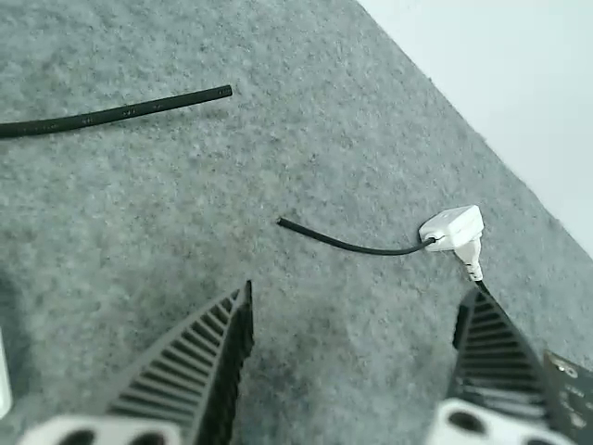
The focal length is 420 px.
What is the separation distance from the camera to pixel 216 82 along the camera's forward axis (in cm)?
23.9

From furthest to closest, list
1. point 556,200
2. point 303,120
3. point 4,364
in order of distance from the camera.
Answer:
point 556,200, point 303,120, point 4,364

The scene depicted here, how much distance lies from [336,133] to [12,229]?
207 mm

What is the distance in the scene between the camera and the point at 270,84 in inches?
10.58

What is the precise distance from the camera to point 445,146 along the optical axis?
397 mm

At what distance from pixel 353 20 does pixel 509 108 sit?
0.616 ft

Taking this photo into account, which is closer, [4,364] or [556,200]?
[4,364]

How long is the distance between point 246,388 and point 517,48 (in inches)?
15.18

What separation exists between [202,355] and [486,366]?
0.061m

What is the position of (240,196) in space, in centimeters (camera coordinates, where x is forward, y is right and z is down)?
(22.0, -2.9, -1.4)

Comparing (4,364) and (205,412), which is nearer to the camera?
(205,412)

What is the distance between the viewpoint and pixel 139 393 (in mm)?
81

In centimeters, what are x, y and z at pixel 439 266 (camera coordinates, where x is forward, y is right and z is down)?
(31.5, 10.9, 3.3)

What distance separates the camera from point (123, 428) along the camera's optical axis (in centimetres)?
7.1

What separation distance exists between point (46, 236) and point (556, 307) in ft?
1.477

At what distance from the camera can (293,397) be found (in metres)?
0.196

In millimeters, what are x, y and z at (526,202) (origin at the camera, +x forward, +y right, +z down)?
(475, 263, -24)

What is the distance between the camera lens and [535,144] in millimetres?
450

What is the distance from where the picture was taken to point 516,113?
43.2 cm

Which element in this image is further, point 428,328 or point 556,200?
point 556,200

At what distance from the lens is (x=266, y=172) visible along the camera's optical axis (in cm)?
23.8

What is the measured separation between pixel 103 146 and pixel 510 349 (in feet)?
0.558

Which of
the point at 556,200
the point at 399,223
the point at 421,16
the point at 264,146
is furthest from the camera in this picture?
the point at 556,200
